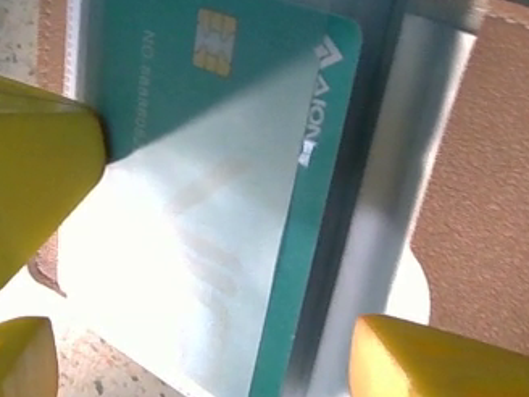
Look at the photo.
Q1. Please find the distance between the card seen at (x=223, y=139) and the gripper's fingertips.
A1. around 3.8 cm

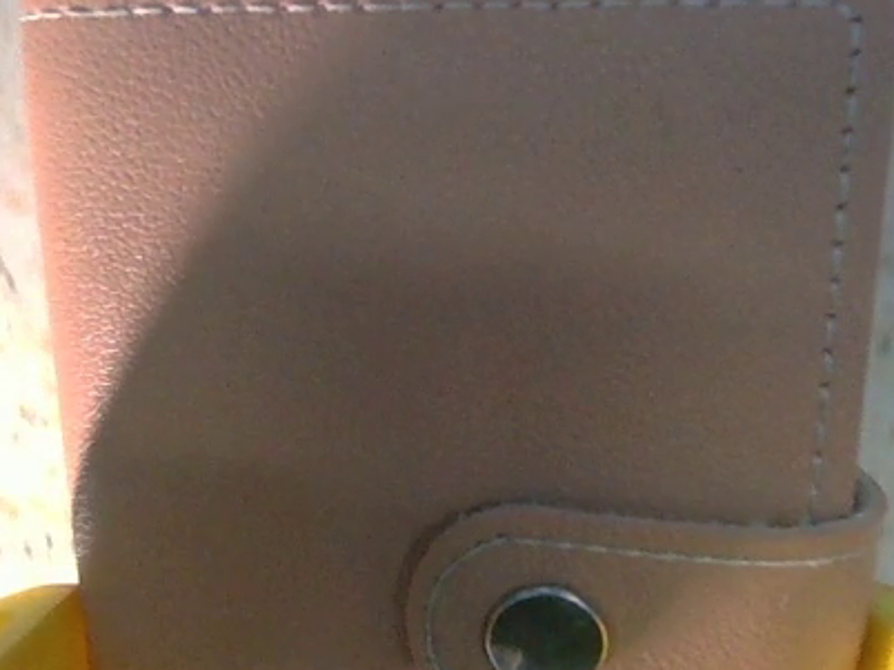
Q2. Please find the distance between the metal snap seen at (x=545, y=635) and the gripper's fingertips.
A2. around 2.4 cm

